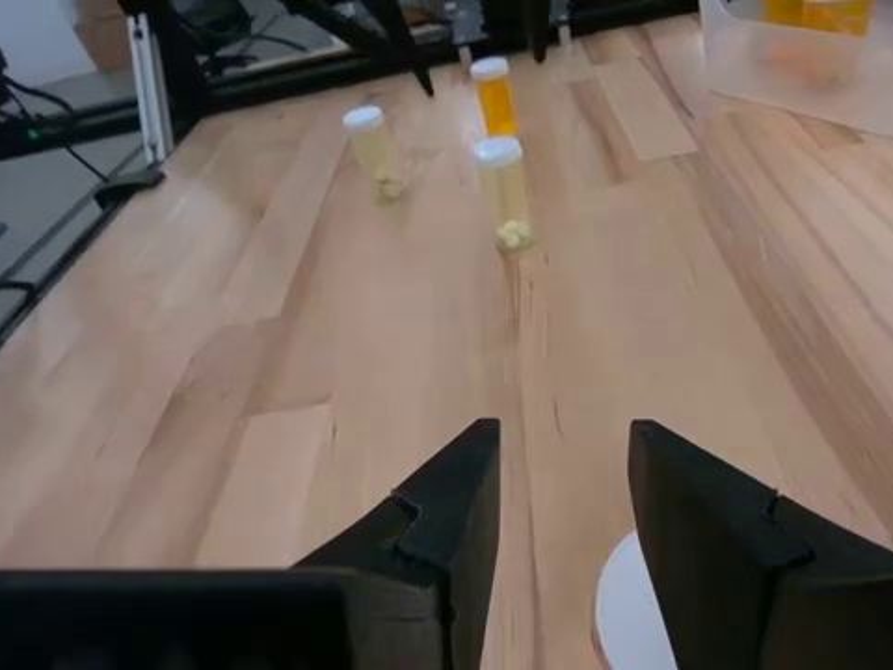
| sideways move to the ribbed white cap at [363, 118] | left: 11.1 centimeters |
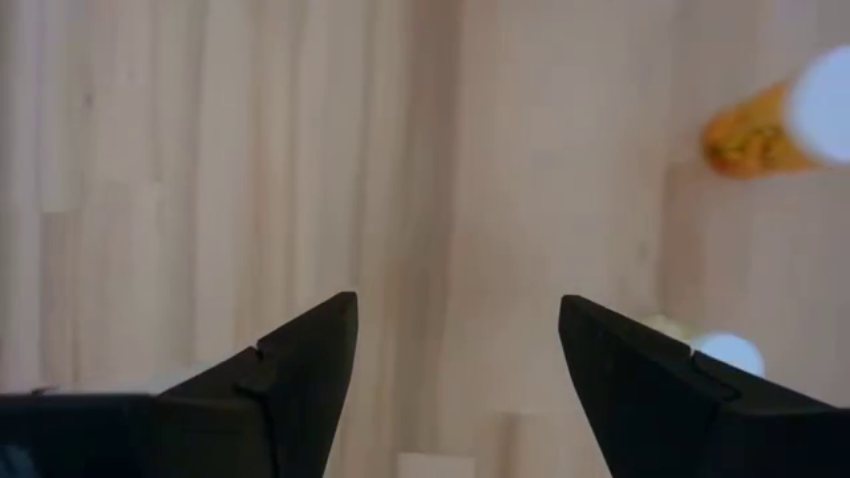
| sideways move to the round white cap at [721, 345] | right: 10.2 centimeters |
